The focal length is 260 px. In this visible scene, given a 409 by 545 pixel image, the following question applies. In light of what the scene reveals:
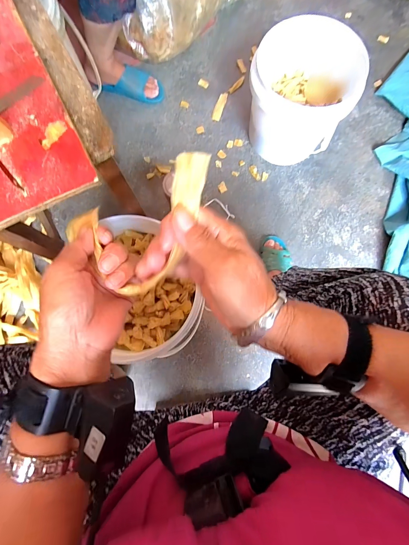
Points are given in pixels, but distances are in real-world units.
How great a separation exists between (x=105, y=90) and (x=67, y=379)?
92.5cm

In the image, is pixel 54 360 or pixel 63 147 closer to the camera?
pixel 54 360

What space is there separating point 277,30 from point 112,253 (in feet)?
2.283

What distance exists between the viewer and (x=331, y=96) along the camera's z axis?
0.656 metres

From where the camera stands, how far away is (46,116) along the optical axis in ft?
1.008

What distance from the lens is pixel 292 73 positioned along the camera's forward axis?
701 millimetres

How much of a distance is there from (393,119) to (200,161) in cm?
91.1

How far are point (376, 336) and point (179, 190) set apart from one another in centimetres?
19.5

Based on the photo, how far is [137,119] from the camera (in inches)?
31.64

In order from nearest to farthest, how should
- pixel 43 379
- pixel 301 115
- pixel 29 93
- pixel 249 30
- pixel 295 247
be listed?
pixel 43 379
pixel 29 93
pixel 301 115
pixel 295 247
pixel 249 30

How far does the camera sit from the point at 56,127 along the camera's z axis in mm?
306

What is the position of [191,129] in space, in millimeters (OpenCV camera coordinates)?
(-40, -433, 798)

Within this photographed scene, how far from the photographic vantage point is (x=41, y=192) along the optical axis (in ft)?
0.958

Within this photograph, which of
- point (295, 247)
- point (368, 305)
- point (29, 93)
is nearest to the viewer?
point (368, 305)

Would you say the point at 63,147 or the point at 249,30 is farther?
the point at 249,30

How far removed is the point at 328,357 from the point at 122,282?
18.1cm

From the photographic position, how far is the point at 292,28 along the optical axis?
59.7cm

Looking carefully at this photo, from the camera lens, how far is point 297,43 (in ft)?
2.031

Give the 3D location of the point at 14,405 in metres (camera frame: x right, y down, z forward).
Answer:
(-0.139, 0.097, 0.192)

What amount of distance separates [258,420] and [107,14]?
0.830 metres

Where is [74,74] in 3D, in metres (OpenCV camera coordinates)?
(-0.164, -0.250, 0.332)

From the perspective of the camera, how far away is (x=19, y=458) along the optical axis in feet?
0.613

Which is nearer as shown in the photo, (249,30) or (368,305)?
(368,305)
